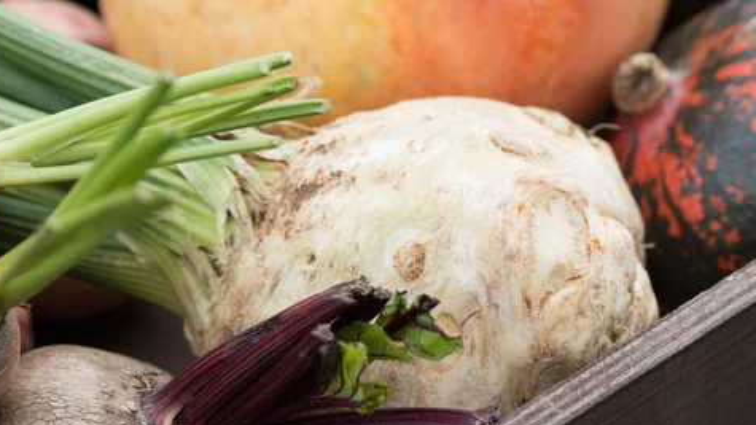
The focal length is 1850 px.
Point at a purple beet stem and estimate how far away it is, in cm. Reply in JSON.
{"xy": [250, 355], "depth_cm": 49.9}
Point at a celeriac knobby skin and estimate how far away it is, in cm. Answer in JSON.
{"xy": [452, 244], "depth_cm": 52.8}
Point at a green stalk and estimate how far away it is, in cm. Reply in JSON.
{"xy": [129, 99], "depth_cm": 49.2}
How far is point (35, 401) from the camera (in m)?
0.520
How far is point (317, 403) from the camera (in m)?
0.503
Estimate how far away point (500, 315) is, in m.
0.524
